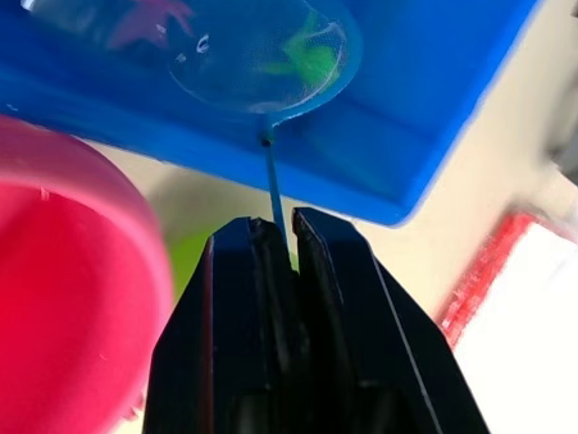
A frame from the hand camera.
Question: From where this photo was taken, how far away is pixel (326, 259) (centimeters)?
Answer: 7.1

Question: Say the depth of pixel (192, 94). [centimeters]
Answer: 16.6

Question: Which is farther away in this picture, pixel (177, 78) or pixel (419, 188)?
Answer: pixel (419, 188)

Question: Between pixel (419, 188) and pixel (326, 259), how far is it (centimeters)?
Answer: 15.2

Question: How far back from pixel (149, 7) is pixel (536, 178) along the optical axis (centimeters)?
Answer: 26.6

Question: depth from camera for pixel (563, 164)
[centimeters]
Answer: 43.5

